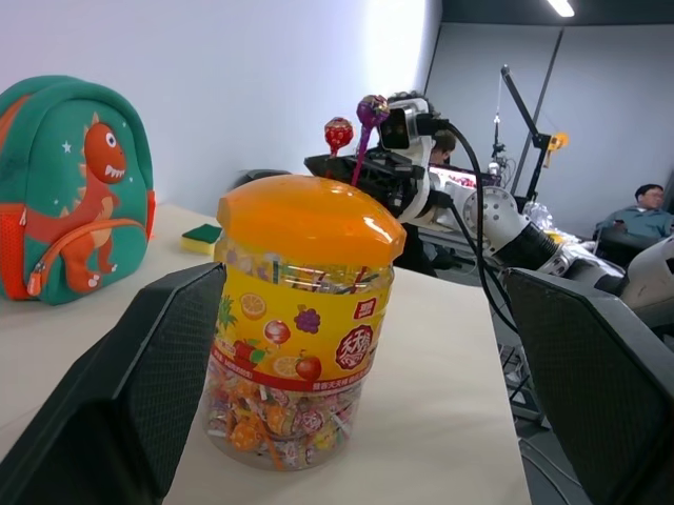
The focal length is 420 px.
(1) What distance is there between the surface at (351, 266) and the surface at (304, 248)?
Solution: 0.031 m
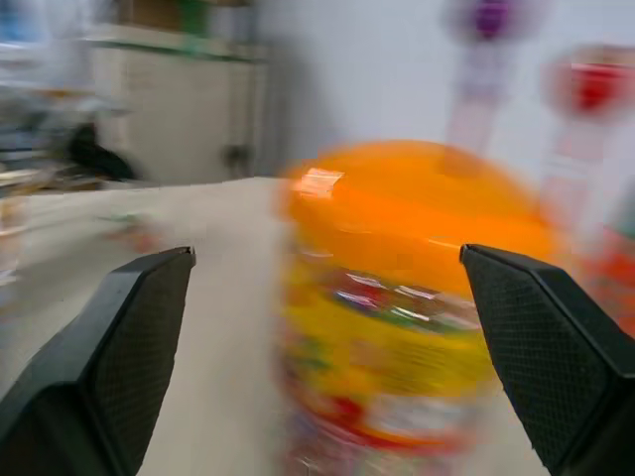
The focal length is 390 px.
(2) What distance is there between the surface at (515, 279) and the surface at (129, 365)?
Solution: 0.074 m
